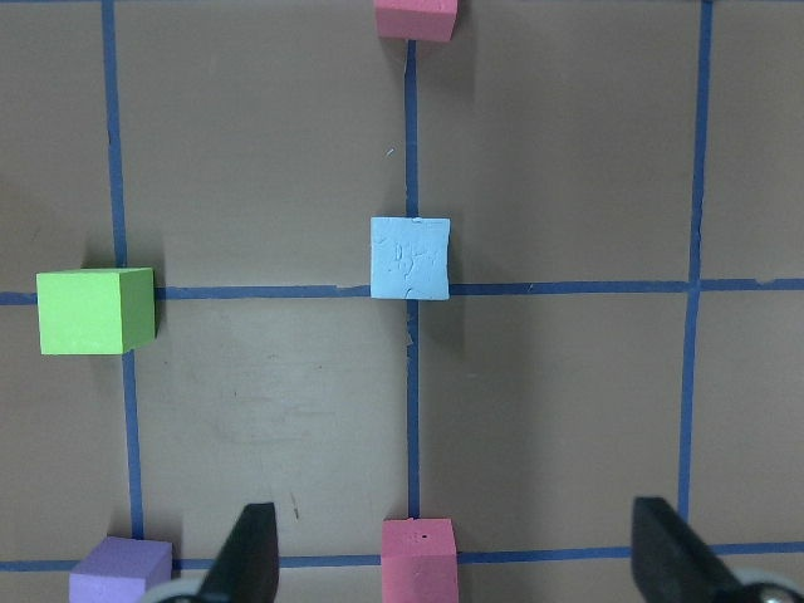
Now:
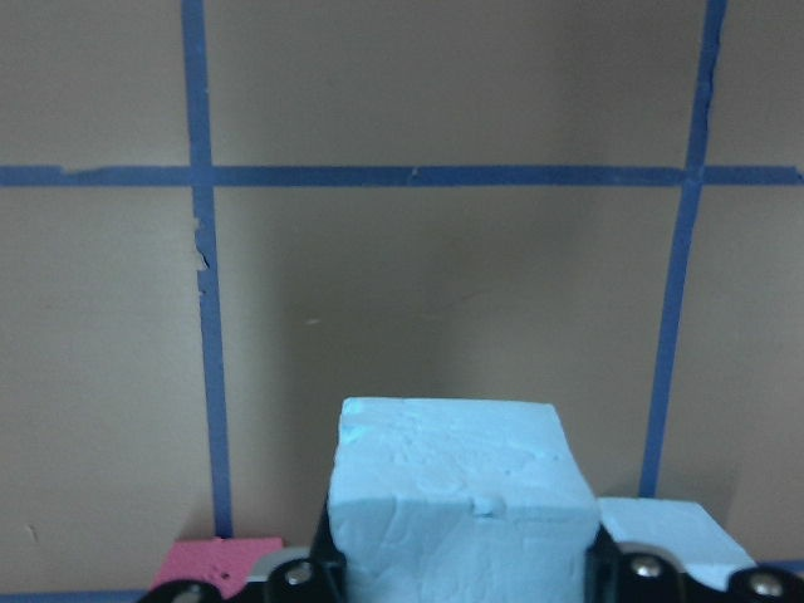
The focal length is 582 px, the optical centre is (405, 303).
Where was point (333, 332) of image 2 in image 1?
[483, 381]
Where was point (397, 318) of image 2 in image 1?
[521, 372]
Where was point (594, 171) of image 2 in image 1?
[635, 284]
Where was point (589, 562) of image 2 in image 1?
on the gripper
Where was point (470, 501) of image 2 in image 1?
moved
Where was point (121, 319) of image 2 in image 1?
[360, 374]
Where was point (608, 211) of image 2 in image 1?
[645, 307]
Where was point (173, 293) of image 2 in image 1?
[392, 358]
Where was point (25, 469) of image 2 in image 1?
[293, 469]
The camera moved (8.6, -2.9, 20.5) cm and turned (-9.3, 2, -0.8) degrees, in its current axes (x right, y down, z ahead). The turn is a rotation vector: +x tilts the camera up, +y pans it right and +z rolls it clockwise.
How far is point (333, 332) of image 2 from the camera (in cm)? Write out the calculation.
In image 1: (483, 381)
Lens distortion: small
Corrected for the turn = (483, 381) rotated by (9.3, -2, 0.8) degrees = (461, 287)
Shift in x = 461 - 333 = 128 px
Pixels from centre = 461 - 405 = 56 px
Depth = (focal length · move right - pixels from centre · move ahead) / shift = (582 · 8.6 - 56 · 20.5) / 128 = (5005.2 - 1148) / 128 = 3857.2 / 128 = 30.1 cm
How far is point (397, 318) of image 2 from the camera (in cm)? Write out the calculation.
In image 1: (521, 372)
Lens distortion: small
Corrected for the turn = (521, 372) rotated by (9.3, -2, 0.8) degrees = (499, 279)
Shift in x = 499 - 397 = 102 px
Pixels from centre = 499 - 405 = 94 px
Depth = (focal length · move right - pixels from centre · move ahead) / shift = (582 · 8.6 - 94 · 20.5) / 102 = (5005.2 - 1927) / 102 = 3078.2 / 102 = 30.2 cm
